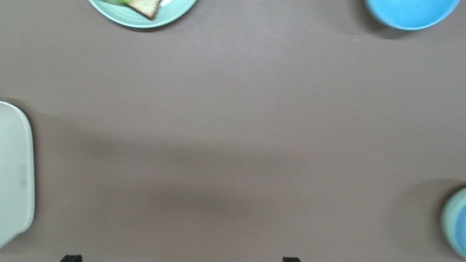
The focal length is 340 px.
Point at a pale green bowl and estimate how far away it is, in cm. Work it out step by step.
Pixel: (449, 225)
Opposite edges: (460, 189), (460, 256)
Apparent span = 256 − 189 = 67 px
Real span ≈ 10.6 cm
Distance from the camera = focal length × real span ÷ apparent span = 340 × 10.6 ÷ 67 = 53.8 cm
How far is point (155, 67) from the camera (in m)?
0.538
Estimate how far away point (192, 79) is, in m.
0.540
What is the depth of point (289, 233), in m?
0.584
